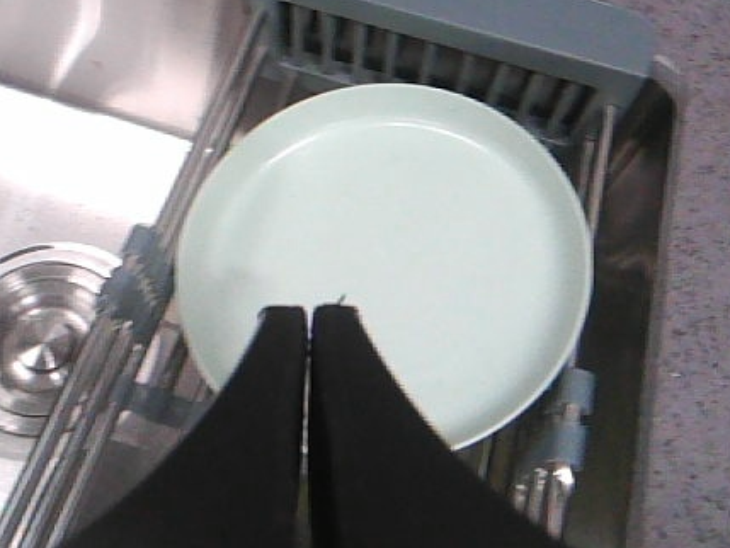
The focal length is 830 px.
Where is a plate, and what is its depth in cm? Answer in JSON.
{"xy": [399, 201], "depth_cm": 39.4}
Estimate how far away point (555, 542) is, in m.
0.065
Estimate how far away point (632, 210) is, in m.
0.373
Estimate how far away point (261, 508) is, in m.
0.069
